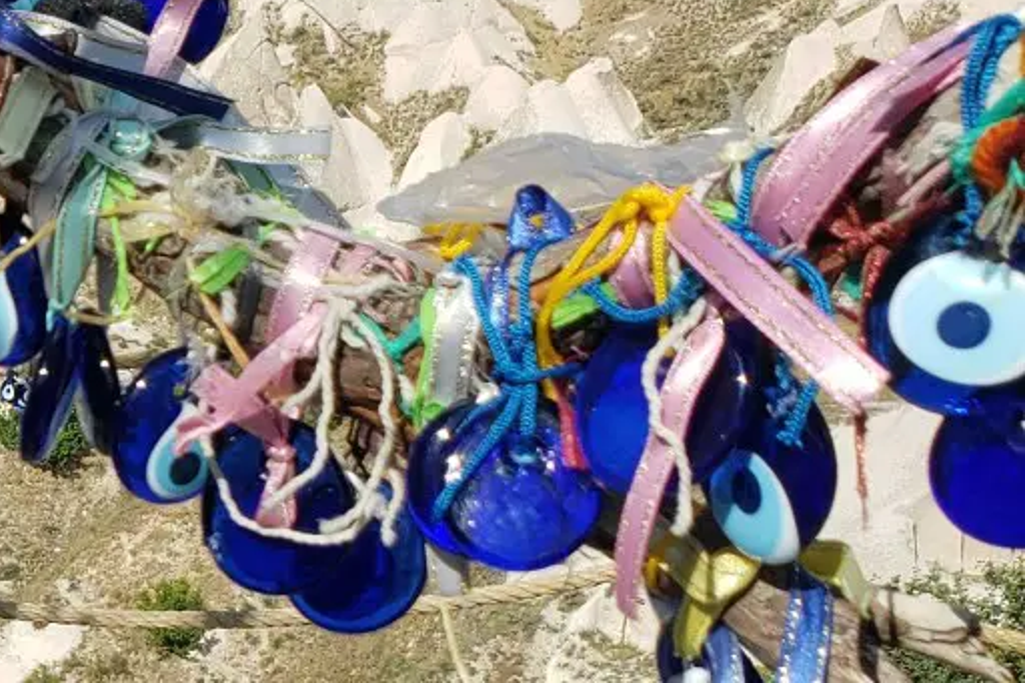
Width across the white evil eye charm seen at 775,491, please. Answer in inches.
1.4 inches
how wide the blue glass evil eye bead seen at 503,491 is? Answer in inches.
1.8 inches
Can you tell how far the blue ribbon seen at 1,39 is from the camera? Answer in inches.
23.5 inches
